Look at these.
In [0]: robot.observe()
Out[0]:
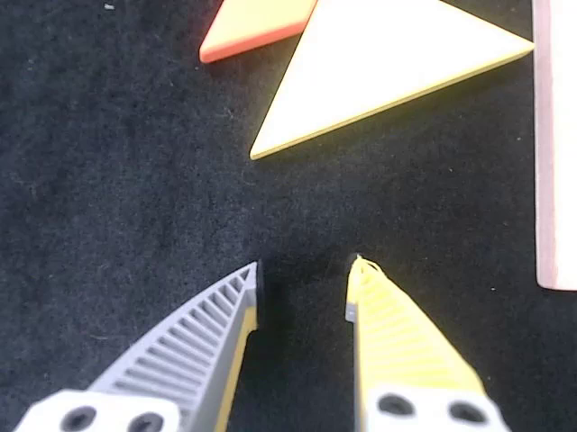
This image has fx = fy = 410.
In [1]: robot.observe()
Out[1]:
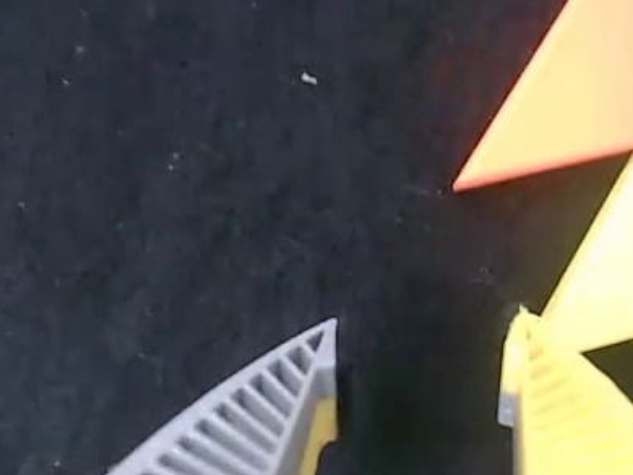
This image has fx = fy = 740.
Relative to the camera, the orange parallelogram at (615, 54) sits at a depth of 0.134 metres.
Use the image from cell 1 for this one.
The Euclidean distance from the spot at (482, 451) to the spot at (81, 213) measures 0.089 metres.
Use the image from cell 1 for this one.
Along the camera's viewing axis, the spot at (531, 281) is 0.138 metres out.
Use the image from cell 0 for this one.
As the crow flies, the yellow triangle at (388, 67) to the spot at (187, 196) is 0.073 metres.
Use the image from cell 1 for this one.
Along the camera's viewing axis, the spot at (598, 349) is 0.135 metres out.
